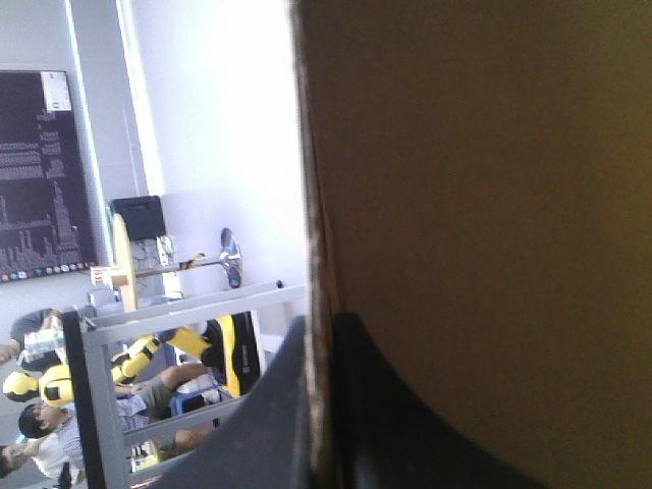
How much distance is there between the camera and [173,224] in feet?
16.513

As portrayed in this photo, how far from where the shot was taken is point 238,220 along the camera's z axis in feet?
11.848

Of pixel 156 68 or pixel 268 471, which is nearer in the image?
pixel 268 471

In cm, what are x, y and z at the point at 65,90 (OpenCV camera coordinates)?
(-249.3, -126.0, 495.0)

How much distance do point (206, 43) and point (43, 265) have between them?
268.8cm

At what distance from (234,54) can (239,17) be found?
23.3cm

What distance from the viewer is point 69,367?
1.586 m

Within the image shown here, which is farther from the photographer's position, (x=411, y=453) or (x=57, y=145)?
(x=57, y=145)

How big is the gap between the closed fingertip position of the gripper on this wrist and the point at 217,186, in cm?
386.5

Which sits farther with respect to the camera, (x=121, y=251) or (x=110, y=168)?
(x=110, y=168)

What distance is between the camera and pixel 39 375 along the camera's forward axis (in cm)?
339.0

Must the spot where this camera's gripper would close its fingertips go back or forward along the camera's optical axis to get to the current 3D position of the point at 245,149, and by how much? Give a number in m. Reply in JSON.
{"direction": "forward", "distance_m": 3.256}

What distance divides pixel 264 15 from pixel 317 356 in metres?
3.069

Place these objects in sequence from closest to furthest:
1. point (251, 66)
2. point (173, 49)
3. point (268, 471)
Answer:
point (268, 471) → point (251, 66) → point (173, 49)

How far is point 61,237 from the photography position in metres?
4.864

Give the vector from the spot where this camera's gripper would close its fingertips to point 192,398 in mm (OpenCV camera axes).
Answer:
(-1012, 1364, 3818)

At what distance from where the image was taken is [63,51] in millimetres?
4955

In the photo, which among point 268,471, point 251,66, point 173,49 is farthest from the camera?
point 173,49

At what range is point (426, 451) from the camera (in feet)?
0.214

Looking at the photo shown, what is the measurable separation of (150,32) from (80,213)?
189.1cm

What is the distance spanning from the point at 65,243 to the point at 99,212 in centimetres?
42.5

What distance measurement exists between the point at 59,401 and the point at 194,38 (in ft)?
8.891

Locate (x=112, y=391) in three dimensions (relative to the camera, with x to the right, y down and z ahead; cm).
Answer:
(-68.0, 56.0, 164.9)

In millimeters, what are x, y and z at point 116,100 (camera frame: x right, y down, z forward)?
(-2094, -1216, 5174)

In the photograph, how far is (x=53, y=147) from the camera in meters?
4.870

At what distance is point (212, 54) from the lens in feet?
11.912

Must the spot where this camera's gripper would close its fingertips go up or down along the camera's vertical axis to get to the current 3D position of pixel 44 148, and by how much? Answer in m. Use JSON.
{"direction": "up", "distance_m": 0.709}
